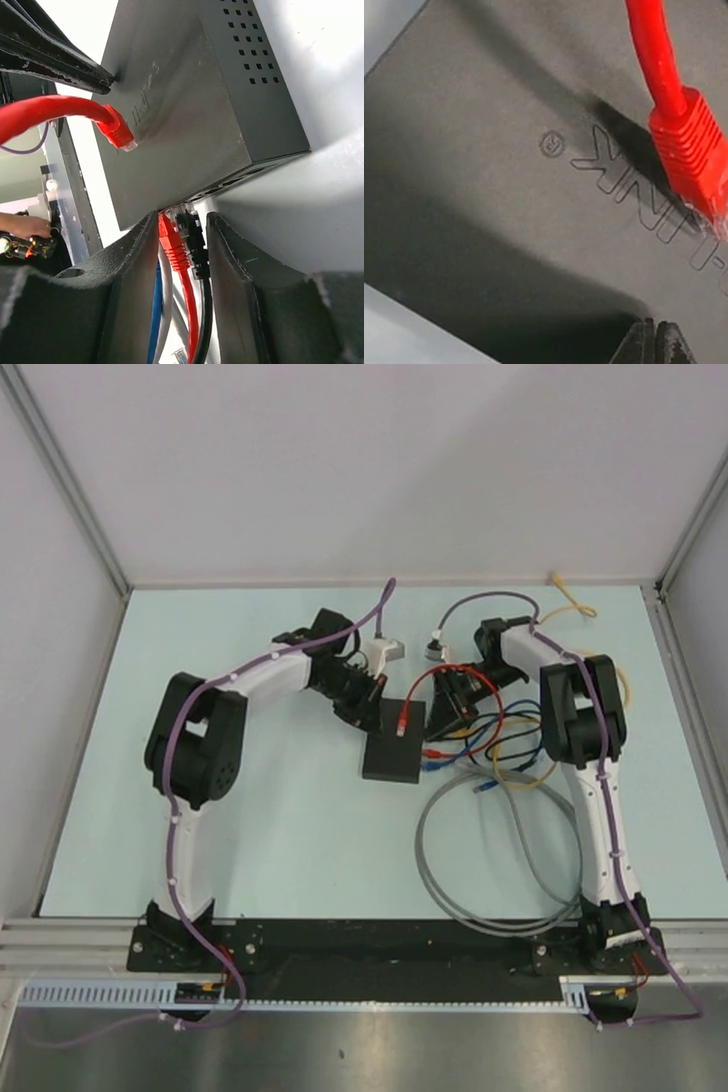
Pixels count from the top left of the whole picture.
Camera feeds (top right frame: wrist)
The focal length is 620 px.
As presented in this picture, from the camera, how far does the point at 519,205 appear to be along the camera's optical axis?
0.130 metres

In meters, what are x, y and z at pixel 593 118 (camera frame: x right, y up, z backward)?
(0.010, 0.013, -0.133)

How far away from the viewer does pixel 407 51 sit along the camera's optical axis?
0.121 metres

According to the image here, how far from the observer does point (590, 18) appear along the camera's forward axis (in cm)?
13.1

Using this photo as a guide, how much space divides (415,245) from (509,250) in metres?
0.018

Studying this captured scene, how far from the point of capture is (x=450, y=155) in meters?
0.125

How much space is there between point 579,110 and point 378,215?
1.74 inches

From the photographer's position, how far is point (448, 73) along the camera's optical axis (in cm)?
12.3

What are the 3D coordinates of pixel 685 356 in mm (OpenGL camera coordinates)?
(27, -34, -117)

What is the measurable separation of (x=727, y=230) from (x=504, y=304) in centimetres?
5.2

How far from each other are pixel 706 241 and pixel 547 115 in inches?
1.91

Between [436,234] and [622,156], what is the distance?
0.042 meters

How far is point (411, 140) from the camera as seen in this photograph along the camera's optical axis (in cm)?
12.2

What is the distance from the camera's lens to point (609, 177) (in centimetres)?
13.5

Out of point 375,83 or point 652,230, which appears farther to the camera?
point 652,230

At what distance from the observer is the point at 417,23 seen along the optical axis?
0.397ft

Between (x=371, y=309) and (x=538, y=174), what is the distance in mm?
52

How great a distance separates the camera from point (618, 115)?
13.5cm

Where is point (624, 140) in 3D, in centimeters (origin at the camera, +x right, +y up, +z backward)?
(1.7, 0.9, -13.6)
